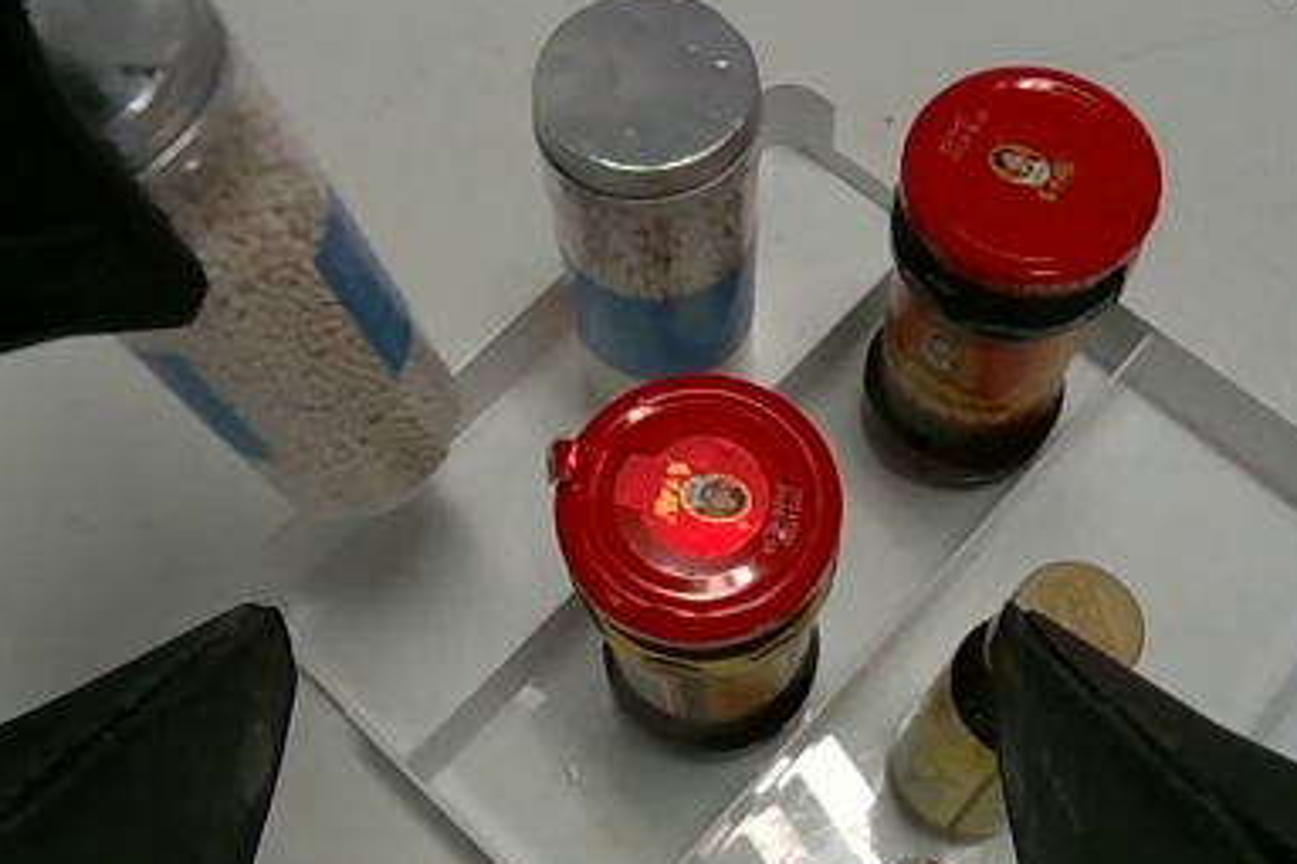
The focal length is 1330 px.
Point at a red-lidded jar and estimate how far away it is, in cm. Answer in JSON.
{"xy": [699, 492], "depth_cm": 30.1}
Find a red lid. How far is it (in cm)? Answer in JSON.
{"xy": [1027, 177], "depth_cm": 33.4}
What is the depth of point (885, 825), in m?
0.41
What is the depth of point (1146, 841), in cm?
10.1
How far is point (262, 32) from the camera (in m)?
0.53
